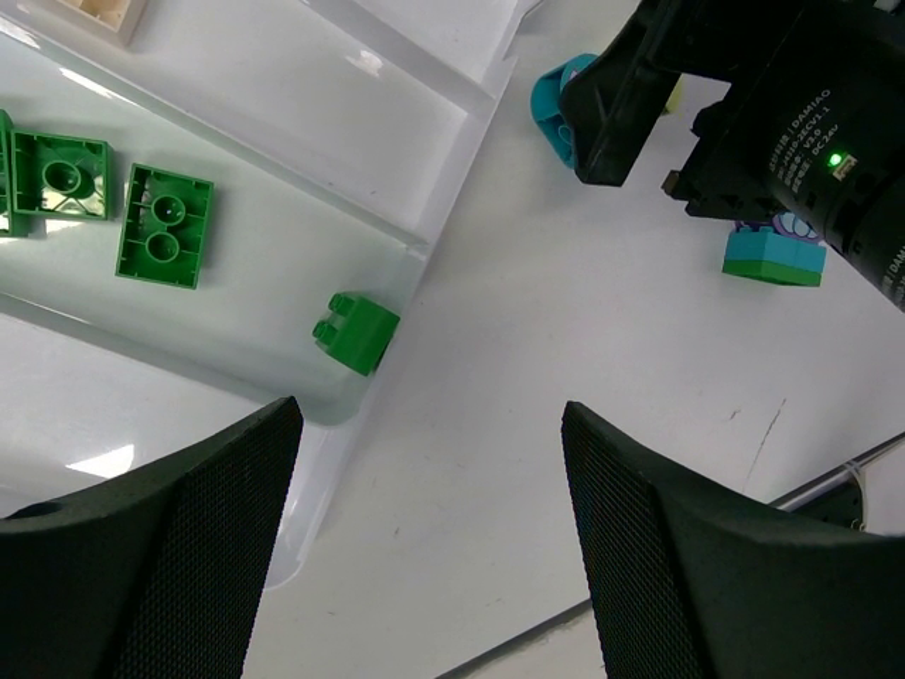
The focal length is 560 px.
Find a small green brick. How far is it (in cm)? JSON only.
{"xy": [357, 331], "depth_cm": 25.7}
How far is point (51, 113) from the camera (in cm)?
23.1
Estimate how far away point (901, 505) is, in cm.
52.1
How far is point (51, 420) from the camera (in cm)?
24.9
